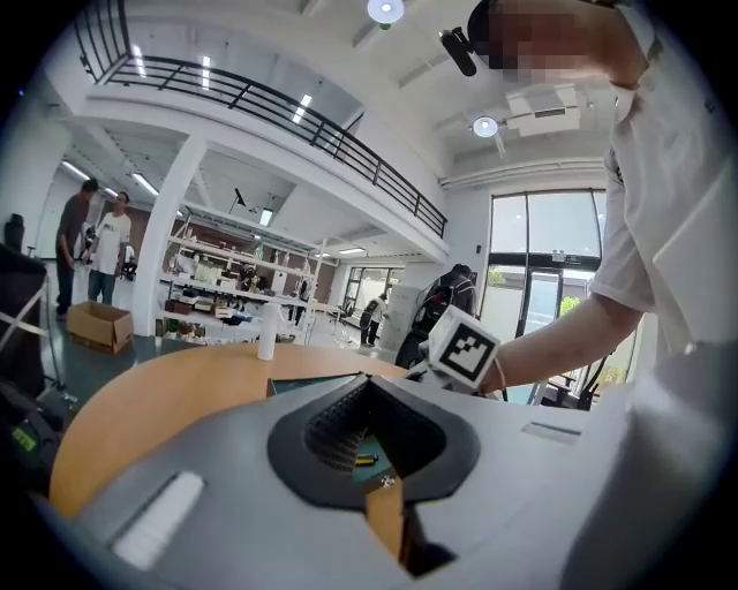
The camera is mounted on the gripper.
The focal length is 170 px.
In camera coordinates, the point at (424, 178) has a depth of 3.9 meters.
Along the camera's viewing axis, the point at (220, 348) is 0.5 meters out.
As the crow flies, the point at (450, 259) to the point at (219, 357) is 4.8 meters.
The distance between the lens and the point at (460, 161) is 4.0 meters.
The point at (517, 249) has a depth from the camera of 3.3 meters.
